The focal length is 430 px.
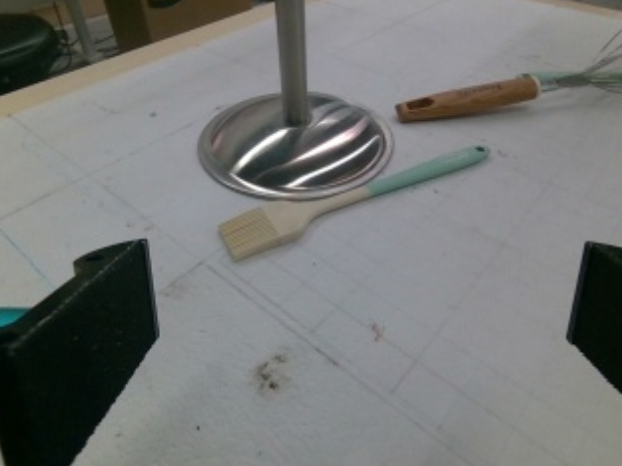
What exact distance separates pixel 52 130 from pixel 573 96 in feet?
1.472

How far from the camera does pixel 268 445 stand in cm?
17.6

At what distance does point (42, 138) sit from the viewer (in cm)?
34.1

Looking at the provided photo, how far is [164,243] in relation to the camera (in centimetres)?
25.7

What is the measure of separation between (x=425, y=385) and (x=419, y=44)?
0.396m

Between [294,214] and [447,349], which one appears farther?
[294,214]

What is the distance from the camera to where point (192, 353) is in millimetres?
206

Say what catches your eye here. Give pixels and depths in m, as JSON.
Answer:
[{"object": "brush", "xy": [335, 198], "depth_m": 0.279}]

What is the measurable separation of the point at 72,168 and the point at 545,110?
0.382 meters

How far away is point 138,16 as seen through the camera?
5.093 ft

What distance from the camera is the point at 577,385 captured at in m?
0.192

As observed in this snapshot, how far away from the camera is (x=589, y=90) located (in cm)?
39.3

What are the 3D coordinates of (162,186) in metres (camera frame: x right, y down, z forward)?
(-0.101, -0.032, 0.296)

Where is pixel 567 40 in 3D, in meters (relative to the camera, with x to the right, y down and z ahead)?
(0.288, -0.216, 0.477)

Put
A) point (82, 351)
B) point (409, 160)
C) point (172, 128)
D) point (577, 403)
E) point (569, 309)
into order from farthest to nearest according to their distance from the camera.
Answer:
point (172, 128) > point (409, 160) > point (569, 309) > point (577, 403) > point (82, 351)

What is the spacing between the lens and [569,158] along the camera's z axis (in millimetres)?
317

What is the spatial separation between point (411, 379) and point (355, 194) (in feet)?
0.419

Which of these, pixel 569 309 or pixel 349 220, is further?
pixel 349 220
